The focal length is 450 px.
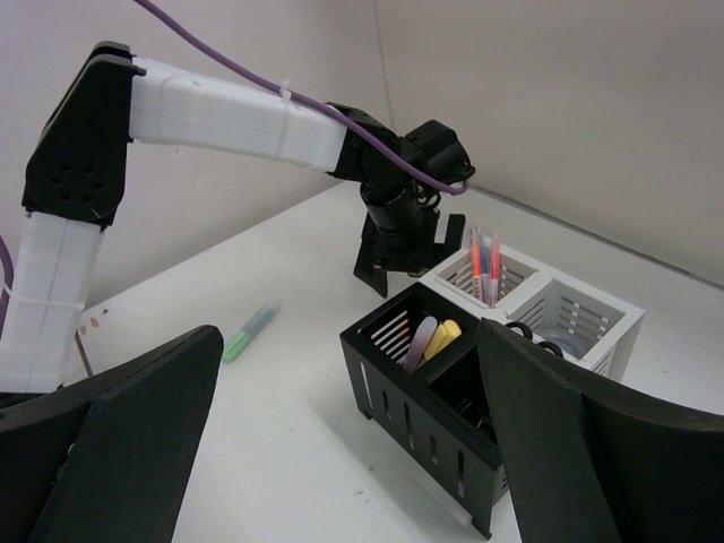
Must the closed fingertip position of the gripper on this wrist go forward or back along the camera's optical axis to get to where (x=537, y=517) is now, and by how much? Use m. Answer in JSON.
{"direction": "back", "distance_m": 0.050}

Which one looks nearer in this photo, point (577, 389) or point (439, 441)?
point (577, 389)

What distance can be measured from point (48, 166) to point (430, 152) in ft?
1.108

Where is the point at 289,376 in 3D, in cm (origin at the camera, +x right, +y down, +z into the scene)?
(-9.5, 12.9, 56.7)

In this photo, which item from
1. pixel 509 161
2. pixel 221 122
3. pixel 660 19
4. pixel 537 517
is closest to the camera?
pixel 537 517

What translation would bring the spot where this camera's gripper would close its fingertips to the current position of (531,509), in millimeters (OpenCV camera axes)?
(44, 36, -46)

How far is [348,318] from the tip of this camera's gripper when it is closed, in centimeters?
48.4

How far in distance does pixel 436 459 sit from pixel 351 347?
12.4 centimetres

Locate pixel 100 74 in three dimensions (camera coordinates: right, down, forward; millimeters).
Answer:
(-179, -136, 300)

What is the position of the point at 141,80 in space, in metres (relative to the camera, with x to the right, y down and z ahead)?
(-0.160, -0.140, 0.319)

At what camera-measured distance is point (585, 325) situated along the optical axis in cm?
44.3

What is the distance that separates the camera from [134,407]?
94mm

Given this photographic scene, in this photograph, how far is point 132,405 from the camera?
93 mm

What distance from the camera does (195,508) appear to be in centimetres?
45.1

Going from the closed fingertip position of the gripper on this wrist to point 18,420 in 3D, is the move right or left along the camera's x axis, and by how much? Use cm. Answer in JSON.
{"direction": "left", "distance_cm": 5.1}

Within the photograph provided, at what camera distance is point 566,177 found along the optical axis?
712mm

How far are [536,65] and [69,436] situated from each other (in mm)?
745

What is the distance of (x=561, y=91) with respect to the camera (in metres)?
0.650

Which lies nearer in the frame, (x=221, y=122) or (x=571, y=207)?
(x=221, y=122)

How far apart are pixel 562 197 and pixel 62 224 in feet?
2.268

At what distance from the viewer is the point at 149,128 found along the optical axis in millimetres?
338

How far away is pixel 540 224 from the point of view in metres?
0.738

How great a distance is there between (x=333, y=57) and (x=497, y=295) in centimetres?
61.4

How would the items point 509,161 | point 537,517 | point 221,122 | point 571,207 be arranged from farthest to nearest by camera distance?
1. point 509,161
2. point 571,207
3. point 221,122
4. point 537,517

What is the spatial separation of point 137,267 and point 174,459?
30.54 inches

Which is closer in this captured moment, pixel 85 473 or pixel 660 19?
pixel 85 473

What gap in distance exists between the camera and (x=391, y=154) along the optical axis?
428mm
